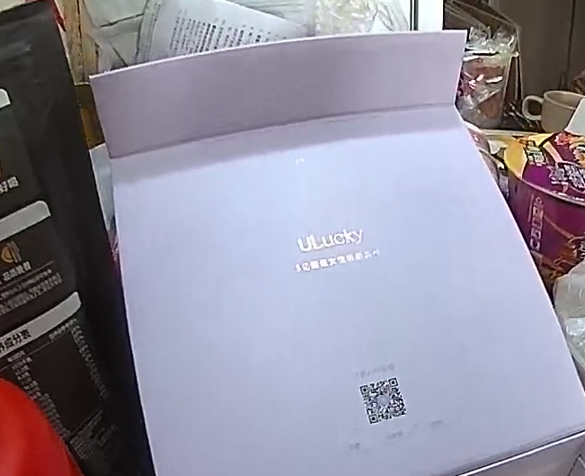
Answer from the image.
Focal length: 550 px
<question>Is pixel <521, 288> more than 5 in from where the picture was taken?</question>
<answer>Yep.</answer>
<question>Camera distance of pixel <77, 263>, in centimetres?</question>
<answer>25.0 cm.</answer>
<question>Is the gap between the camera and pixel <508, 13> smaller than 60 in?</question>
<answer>Nope.</answer>
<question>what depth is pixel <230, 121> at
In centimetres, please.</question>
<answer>32.7 cm.</answer>
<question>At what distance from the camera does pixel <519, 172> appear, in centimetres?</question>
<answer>41.3 cm.</answer>
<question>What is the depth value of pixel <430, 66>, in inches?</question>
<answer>13.1 in.</answer>
